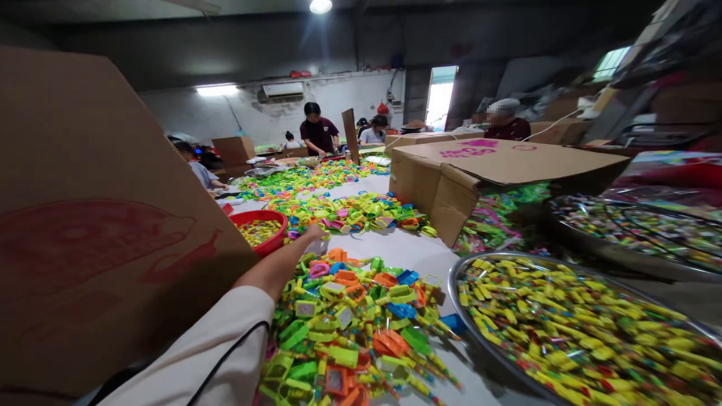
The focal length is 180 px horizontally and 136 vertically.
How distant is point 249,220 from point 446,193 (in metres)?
0.82

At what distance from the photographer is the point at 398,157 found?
0.82 meters

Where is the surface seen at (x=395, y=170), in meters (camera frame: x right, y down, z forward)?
(0.163, -0.207, 0.878)

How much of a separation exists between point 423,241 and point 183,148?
1.60 m

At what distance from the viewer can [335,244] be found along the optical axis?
68.1cm

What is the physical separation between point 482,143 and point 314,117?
169.1cm

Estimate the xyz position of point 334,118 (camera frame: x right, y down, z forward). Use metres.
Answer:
(-0.724, -2.981, 4.607)

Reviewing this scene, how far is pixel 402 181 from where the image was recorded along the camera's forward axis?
85.0 cm

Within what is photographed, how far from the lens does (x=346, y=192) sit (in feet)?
3.77

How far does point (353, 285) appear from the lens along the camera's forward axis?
396mm

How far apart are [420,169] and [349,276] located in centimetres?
55.5

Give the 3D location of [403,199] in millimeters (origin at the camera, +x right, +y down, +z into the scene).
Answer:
(205, -20, 893)

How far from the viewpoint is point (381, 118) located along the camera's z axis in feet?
7.75

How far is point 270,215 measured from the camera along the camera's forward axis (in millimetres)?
762

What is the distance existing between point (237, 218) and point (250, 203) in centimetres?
40.0

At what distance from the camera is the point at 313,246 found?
667 millimetres

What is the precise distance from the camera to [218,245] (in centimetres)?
41.0
